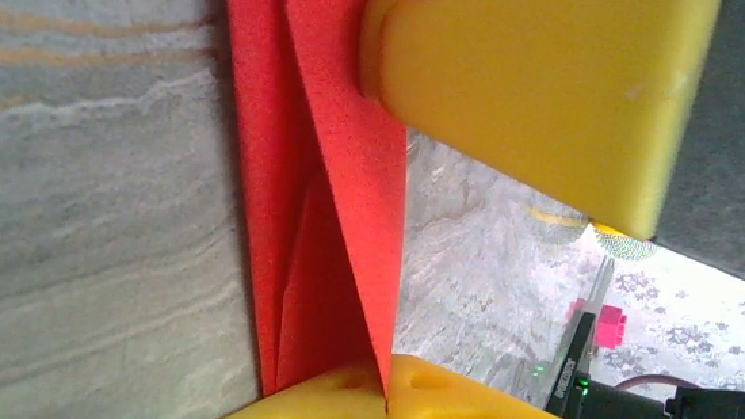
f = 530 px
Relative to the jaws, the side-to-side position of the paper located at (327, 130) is 0.7 centimetres to the left.
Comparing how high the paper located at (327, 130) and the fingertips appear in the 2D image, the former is higher.
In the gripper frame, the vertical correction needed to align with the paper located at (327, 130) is 4.8 centimetres up.
